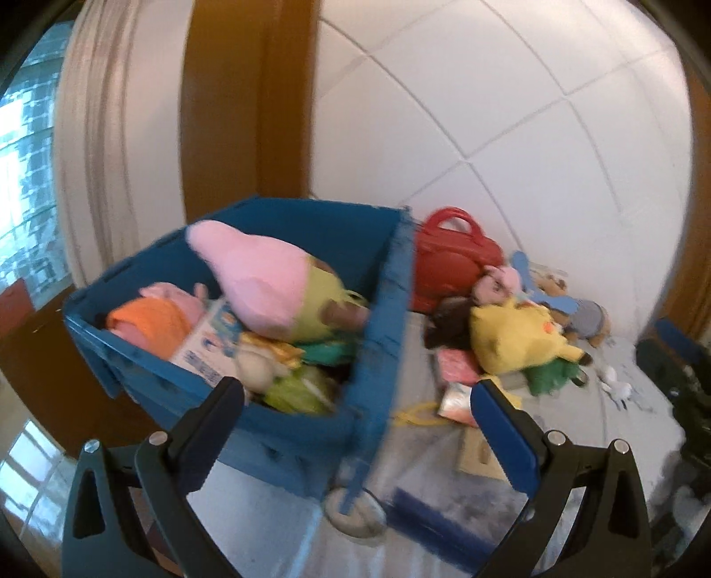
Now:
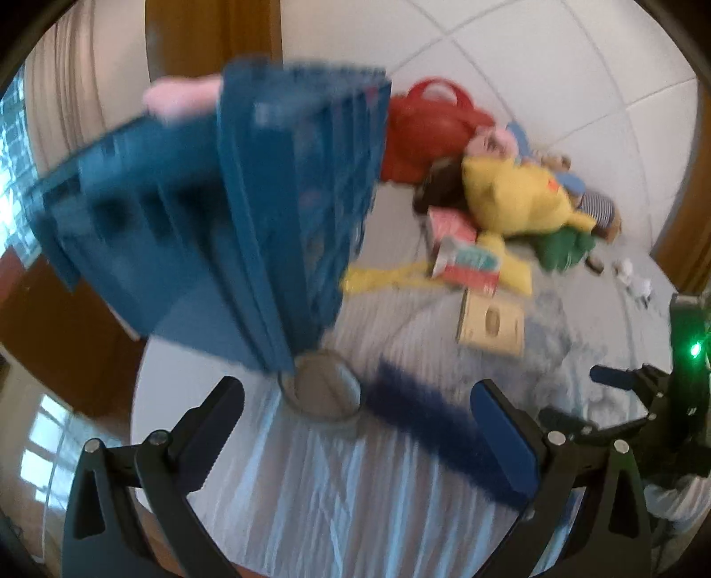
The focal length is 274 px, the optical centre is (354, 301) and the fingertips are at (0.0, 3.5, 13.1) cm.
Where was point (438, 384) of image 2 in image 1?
[440, 504]
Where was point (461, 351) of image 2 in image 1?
[458, 476]
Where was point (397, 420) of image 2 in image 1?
[409, 530]
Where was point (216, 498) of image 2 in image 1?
out of view
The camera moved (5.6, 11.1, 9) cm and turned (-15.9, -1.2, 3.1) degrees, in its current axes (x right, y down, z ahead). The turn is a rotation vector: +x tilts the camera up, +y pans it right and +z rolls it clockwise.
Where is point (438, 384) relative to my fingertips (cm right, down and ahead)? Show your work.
Match in image 1: (440, 504)
Lens distortion: too large to triangulate
Estimated depth ≈ 31.4 cm
Right of the camera ≈ 10.3 cm
Down from the camera ≈ 10.2 cm
Offset = (right, down, depth) − fingertips = (10.3, 10.2, 31.4) − (0.0, 3.5, 13.1) = (10.3, 6.7, 18.3) cm
If I closed now, would that point be between the fingertips? no
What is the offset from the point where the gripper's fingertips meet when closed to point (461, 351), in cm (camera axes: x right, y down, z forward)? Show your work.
Match in image 1: (458, 476)
Lens distortion: too large to triangulate
Estimated depth ≈ 34.6 cm
Right of the camera ≈ 14.4 cm
Down from the camera ≈ 6.7 cm
Offset = (right, down, depth) − fingertips = (14.4, 6.7, 34.6) − (0.0, 3.5, 13.1) = (14.4, 3.2, 21.5) cm
If I closed now, would that point be between the fingertips? no
